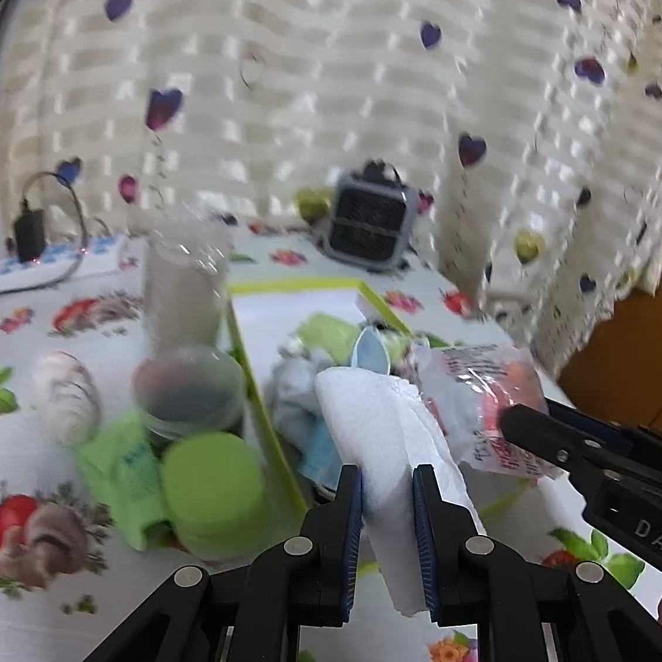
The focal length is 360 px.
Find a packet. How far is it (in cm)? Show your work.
Position in the image: (473, 396)
Edge pixels: (472, 346), (496, 473)
Size in pixels = √((496 - 472)² + (473 - 346)²) = 129 px
Actual size ≈ 6.5 cm
Distance = focal length · actual size / size in pixels = 360 · 6.5 / 129 = 18.1 cm
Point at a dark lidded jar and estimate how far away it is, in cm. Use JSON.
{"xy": [188, 396], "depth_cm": 18.3}
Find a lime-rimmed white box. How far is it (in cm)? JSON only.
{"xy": [291, 299], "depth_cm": 36.6}
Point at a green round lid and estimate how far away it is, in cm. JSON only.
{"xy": [212, 484], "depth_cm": 14.8}
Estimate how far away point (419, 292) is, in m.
0.493
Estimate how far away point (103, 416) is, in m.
0.214
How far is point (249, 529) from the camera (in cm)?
15.6
